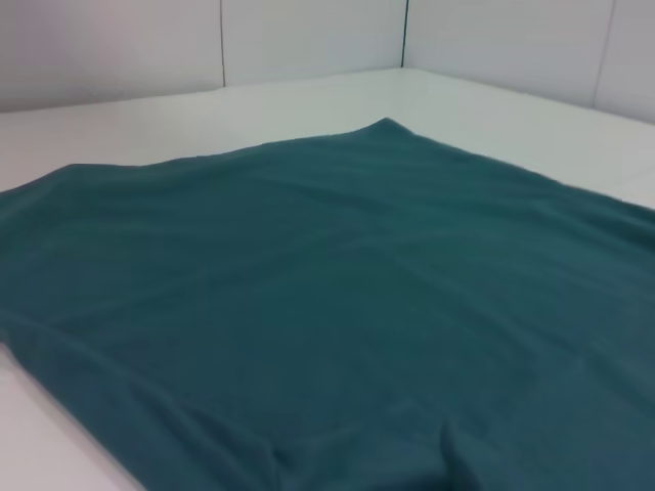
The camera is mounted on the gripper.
camera to the spot at pixel [404, 221] distance pls
=> That's 524 mm.
What depth would a depth sensor at the camera report for the shirt at [339, 307]?
=> Around 395 mm.
Which one is less deep in the scene, the spot at pixel [207, 211] or the spot at pixel [346, 471]?
=> Closer: the spot at pixel [346, 471]
Find the distance between the spot at pixel [272, 92] and the camera.
=> Roughly 964 mm.
farther from camera: the spot at pixel [314, 73] than the worktop at [133, 127]? (yes/no)
=> Yes
In three-dimensional space, how far apart are the shirt at [339, 307] and the worktop at [133, 127]?
=> I'd say 480 mm.
The spot at pixel [346, 471] to the spot at pixel [147, 241], how far?
=> Straight line: 269 mm.
How far off is the spot at pixel [147, 241] from whoever took this picture?
=> Looks like 473 mm.
